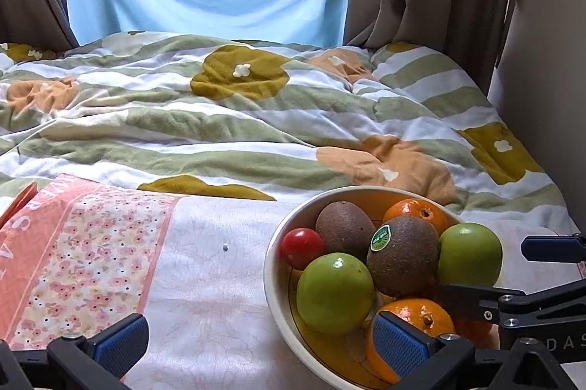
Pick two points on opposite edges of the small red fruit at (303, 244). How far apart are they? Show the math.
Actual size ≈ 3.2 cm
Edges: (284, 259), (318, 234)
Size in pixels = √((318 − 284)² + (259 − 234)²) = 42 px
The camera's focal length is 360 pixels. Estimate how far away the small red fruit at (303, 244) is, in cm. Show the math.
Distance from the camera = focal length × actual size / size in pixels = 360 × 3.2 / 42 = 27.4 cm
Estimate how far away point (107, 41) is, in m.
1.104
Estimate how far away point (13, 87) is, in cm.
80.8
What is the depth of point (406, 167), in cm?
67.6
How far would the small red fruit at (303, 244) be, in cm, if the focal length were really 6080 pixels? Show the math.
Distance from the camera = focal length × actual size / size in pixels = 6080 × 3.2 / 42 = 463.2 cm
